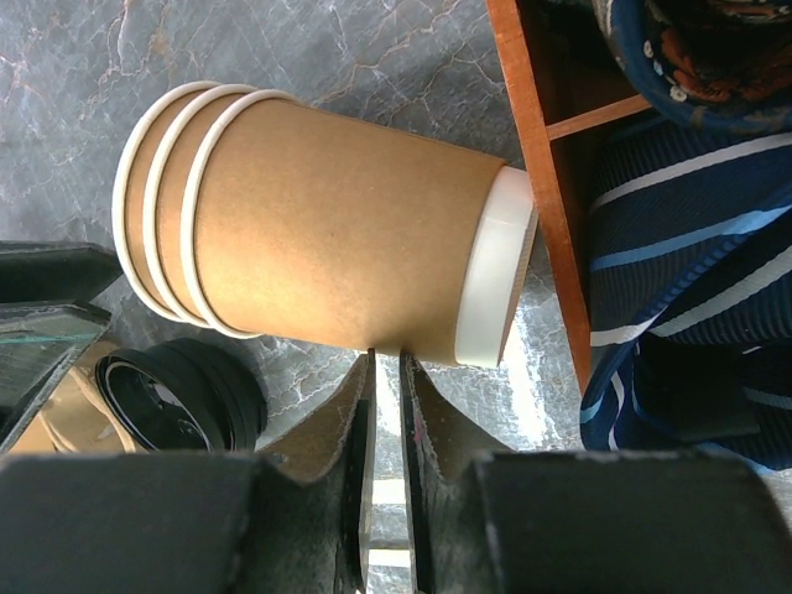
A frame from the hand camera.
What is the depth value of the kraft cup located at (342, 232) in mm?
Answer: approximately 129 mm
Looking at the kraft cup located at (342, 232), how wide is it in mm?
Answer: approximately 67 mm
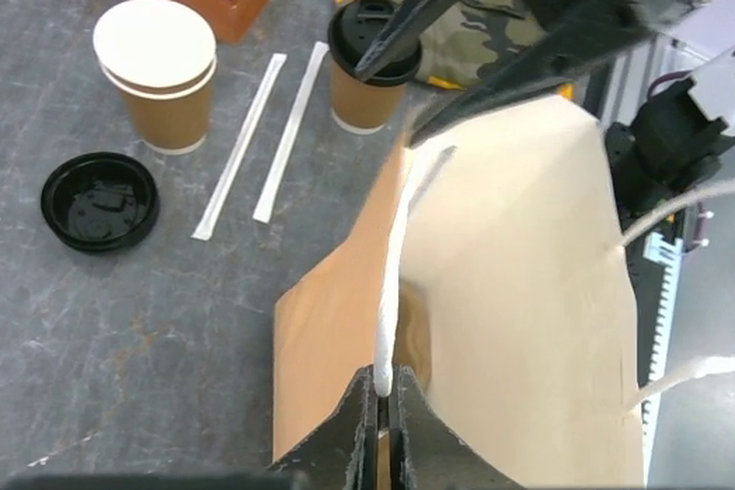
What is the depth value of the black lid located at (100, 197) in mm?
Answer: approximately 464 mm
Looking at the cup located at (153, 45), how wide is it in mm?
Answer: approximately 85 mm
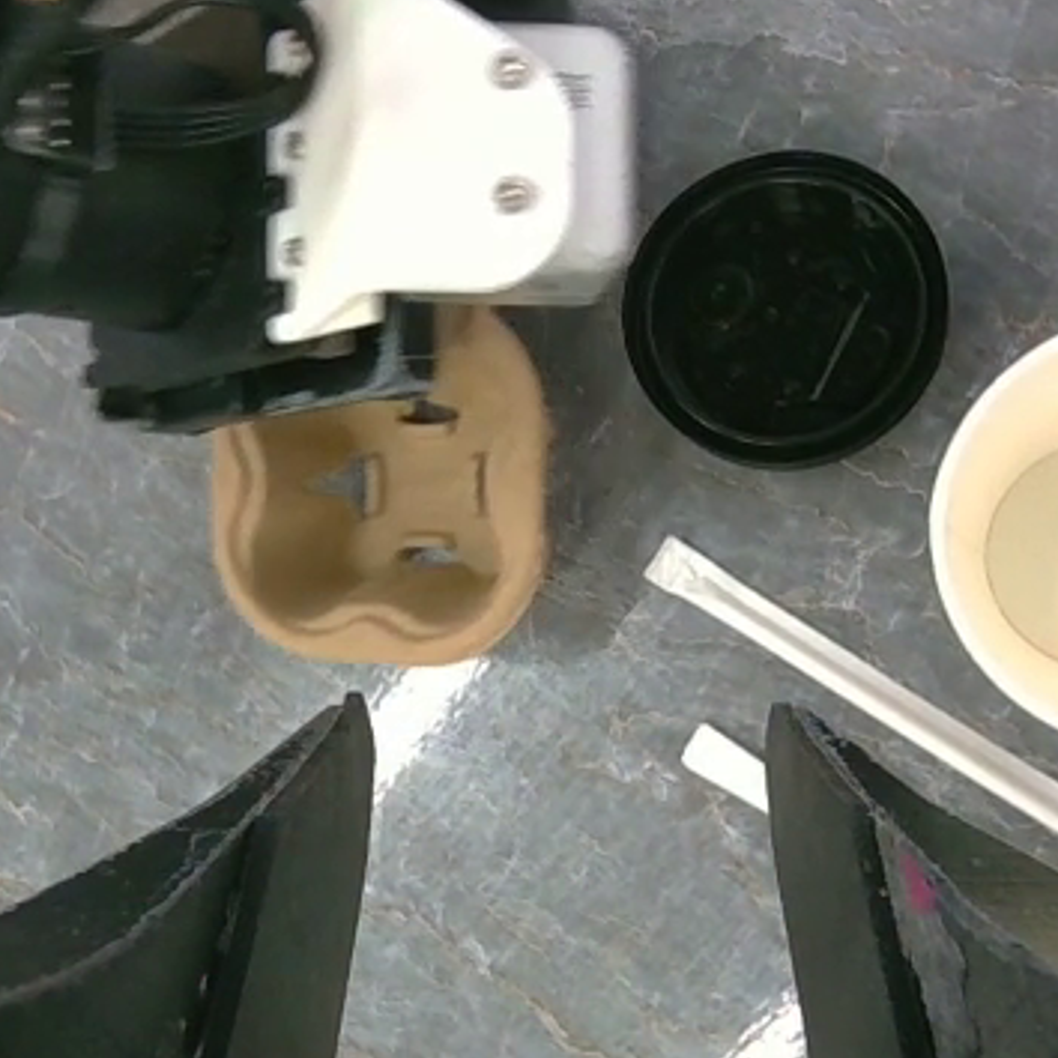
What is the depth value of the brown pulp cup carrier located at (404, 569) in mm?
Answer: approximately 370 mm
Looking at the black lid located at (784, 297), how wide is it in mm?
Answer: approximately 90 mm
